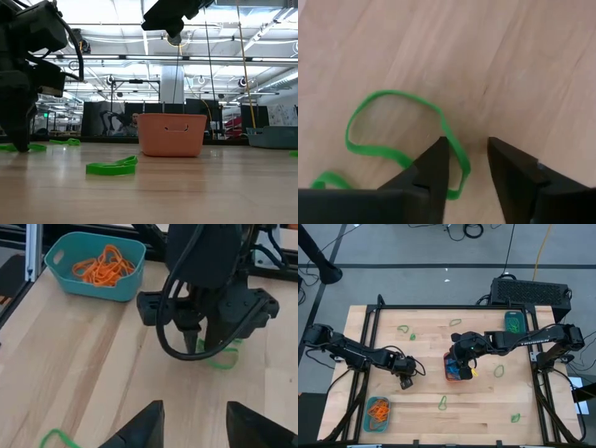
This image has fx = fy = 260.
The along-axis distance from the fingertips to the teal basket at (97,263) works out to 39.7 cm.
Relative to my fingers, the teal basket at (97,263) is on my left.
To aim directly at the teal basket at (97,263), the end effector must shift, in its own camera frame, up.
